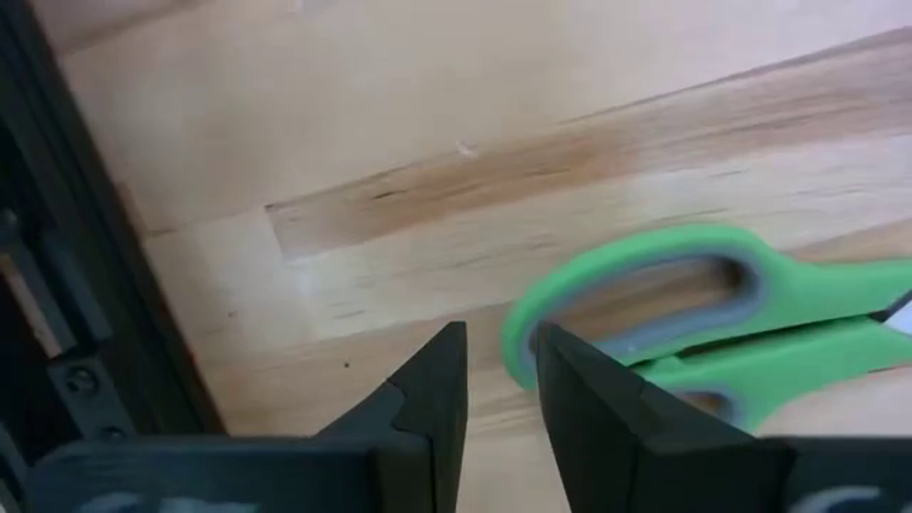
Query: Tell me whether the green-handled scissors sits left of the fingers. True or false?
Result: false
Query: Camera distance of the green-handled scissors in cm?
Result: 12.1 centimetres
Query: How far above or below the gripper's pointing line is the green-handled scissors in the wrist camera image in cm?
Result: 0.4 centimetres up
